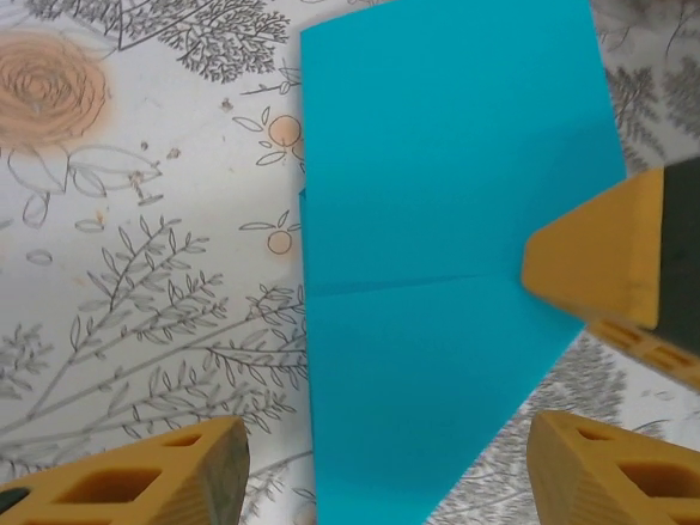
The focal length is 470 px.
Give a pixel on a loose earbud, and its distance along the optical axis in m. Can't see any loose earbud
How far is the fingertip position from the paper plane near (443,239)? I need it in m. 0.066
